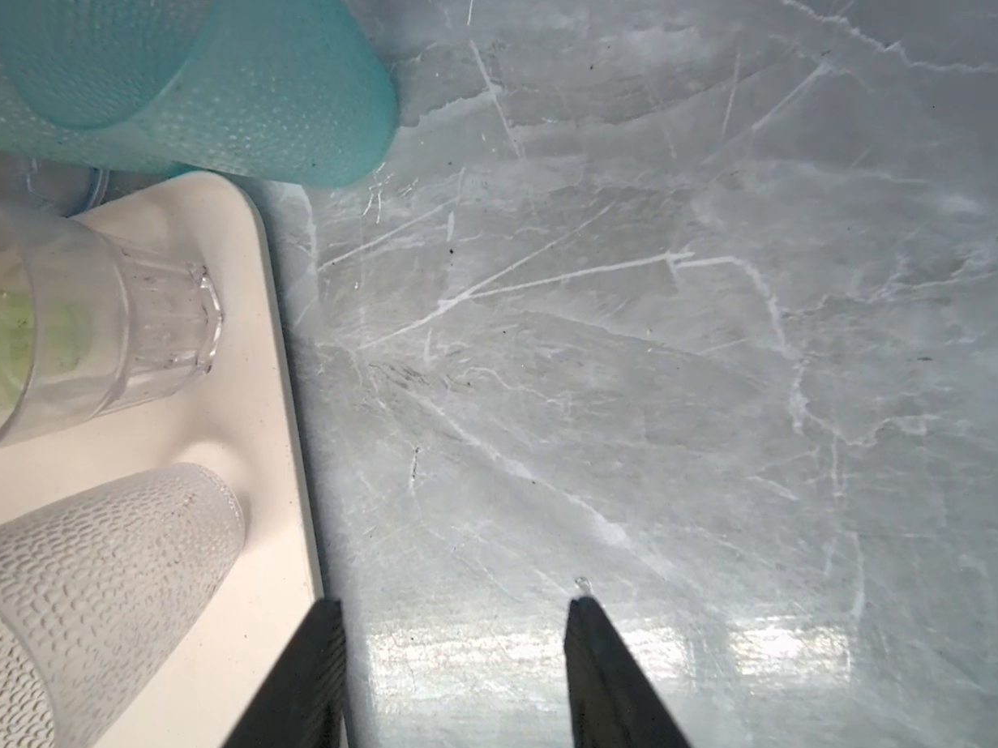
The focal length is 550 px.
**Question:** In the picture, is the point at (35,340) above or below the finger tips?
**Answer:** above

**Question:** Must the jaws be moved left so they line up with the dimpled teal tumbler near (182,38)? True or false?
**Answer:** true

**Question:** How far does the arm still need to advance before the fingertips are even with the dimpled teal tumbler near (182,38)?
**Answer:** 8.1 cm

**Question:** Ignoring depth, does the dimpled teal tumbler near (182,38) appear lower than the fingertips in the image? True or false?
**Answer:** false

